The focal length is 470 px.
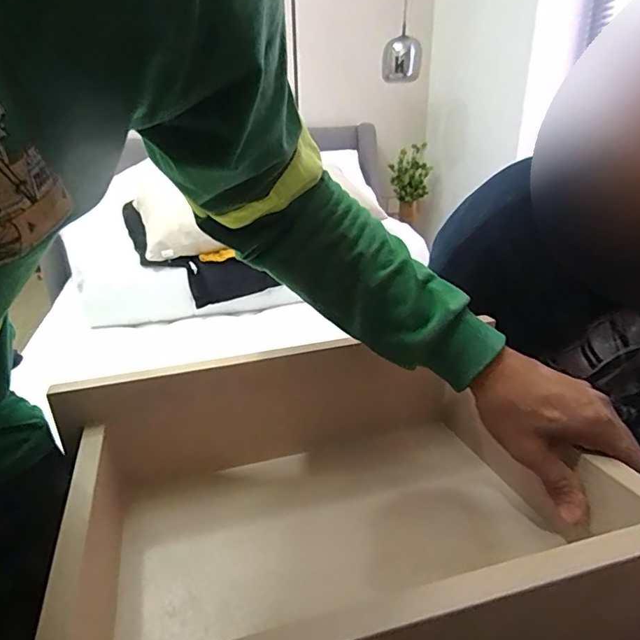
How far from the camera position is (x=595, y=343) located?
1.980ft

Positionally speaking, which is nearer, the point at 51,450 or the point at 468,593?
the point at 468,593

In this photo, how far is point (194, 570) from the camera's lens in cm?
38.5

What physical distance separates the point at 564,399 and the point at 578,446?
4.2cm

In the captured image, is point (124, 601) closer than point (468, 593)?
No

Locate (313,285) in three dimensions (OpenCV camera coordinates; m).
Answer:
(-0.008, -0.030, 0.430)

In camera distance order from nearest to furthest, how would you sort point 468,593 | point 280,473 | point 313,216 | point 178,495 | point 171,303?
point 468,593 → point 313,216 → point 178,495 → point 280,473 → point 171,303

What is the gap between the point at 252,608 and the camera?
13.19 inches

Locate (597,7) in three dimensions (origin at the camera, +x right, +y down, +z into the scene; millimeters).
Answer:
(876, -988, 1673)

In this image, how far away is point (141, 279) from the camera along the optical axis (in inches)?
54.38

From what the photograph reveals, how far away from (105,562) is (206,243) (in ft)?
3.550

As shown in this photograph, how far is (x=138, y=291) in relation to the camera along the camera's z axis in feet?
4.519

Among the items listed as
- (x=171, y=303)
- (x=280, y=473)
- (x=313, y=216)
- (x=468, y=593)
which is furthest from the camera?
(x=171, y=303)

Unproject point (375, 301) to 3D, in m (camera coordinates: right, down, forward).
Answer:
(0.046, -0.014, 0.415)

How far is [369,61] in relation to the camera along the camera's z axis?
2.122m

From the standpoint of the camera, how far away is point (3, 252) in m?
0.207

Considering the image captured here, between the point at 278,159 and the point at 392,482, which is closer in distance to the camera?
the point at 278,159

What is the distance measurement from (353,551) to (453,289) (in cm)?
23.6

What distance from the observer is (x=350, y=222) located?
0.418 metres

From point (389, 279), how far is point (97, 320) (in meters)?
1.158

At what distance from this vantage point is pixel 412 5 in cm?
202.8

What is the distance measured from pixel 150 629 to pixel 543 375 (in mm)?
369

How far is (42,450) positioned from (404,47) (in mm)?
2041
